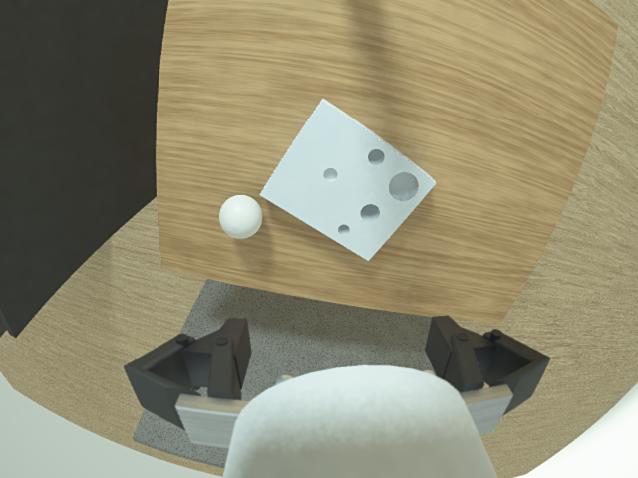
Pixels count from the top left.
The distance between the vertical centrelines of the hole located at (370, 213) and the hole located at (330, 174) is 8.4 cm.
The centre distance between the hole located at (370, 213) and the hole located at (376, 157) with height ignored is 8.7 cm.
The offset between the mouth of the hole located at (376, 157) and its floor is 2.2 cm.
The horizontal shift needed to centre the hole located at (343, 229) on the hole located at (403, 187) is 11.3 cm.
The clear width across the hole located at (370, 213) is 2.9 cm.
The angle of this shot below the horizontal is 60°.
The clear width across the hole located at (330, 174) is 2.0 cm.
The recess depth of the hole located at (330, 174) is 0.8 cm.
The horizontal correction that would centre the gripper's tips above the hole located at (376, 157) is 6.0 cm.
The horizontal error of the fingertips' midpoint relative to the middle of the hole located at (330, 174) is 4.5 cm.
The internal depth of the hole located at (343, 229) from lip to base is 1.7 cm.
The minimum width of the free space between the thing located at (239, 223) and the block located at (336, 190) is 1.5 cm.
